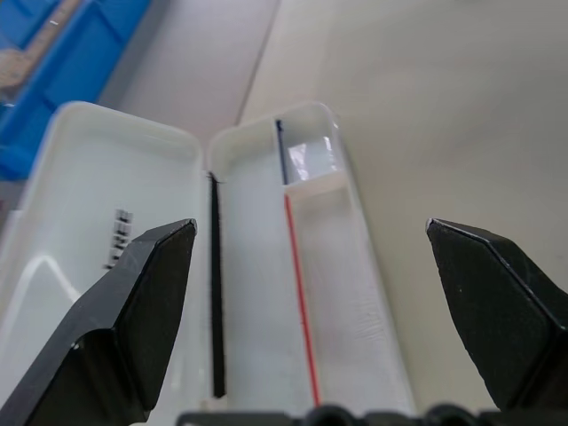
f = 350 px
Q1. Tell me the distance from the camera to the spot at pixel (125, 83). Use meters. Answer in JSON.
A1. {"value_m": 0.355}

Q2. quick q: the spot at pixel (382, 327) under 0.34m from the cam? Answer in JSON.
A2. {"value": true}

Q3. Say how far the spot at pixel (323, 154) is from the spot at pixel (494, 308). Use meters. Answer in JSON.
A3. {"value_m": 0.157}

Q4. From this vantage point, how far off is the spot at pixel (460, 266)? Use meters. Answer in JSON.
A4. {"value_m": 0.087}

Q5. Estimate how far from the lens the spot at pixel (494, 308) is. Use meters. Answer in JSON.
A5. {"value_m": 0.073}

